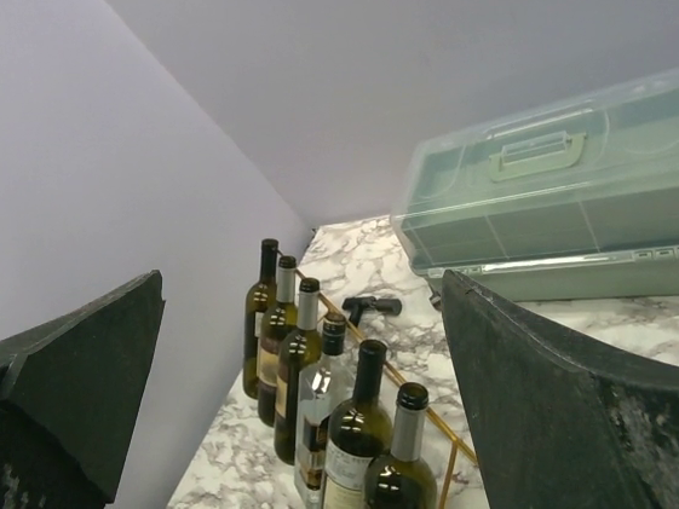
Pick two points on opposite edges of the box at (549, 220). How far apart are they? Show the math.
Real size ~ 26.6 cm
Opposite edges: (545, 108), (552, 299)
Size in pixels = sqrt((552 - 545)**2 + (299 - 108)**2) = 191 px
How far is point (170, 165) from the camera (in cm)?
97.5
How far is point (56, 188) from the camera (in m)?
0.81
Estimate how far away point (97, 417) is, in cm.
10.6
